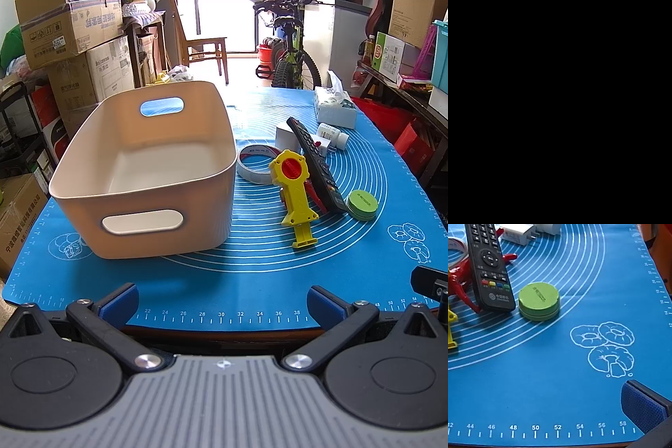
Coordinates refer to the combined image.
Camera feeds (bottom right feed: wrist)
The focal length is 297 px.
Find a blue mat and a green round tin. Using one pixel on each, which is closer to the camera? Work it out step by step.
Blue mat: pixel (533, 361), depth ≈ 29.2 cm
Green round tin: pixel (539, 301), depth ≈ 32.6 cm
Compare the depths: 29.2 < 32.6
Closer to the camera: blue mat
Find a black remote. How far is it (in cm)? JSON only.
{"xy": [487, 259], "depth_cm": 34.2}
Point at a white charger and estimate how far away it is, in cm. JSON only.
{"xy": [517, 231], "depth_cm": 42.4}
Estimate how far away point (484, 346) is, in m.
0.308
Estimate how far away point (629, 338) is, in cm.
30.7
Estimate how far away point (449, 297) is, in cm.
36.3
